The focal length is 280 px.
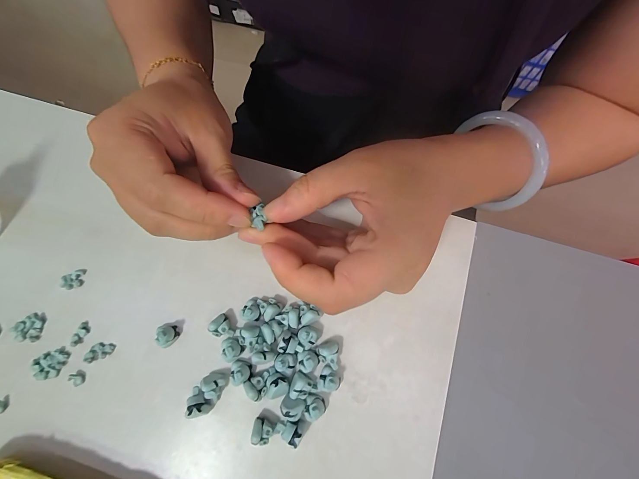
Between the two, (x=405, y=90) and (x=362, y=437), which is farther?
(x=405, y=90)

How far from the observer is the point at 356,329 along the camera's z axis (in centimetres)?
16.2

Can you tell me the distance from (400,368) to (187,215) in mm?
135

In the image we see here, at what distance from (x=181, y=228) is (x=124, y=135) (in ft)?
0.144

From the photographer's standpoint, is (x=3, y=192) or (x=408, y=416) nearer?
(x=408, y=416)

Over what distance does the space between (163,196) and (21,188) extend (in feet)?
0.550

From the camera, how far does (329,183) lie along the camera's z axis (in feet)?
0.414

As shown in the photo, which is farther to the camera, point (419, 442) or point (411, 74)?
point (411, 74)

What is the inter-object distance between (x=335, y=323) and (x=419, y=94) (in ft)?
0.757

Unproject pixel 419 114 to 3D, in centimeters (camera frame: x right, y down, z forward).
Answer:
(9.6, -12.1, 27.1)

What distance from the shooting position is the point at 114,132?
11.6cm

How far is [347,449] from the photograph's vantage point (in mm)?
144

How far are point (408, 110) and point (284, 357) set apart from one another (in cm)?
24.9

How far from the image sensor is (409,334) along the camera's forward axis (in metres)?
0.161

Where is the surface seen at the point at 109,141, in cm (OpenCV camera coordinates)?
(-8.6, -4.0, 11.5)

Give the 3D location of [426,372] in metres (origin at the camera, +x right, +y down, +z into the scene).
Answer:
(0.059, 0.074, 0.155)

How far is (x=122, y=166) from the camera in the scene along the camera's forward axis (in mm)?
114

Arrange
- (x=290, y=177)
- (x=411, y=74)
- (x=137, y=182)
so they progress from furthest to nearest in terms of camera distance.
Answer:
(x=411, y=74)
(x=290, y=177)
(x=137, y=182)

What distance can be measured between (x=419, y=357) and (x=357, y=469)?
6.4 centimetres

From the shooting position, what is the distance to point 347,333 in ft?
0.531

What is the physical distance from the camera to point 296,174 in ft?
0.637

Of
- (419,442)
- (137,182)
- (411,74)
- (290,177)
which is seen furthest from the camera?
(411,74)

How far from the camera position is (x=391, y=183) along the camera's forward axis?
122mm
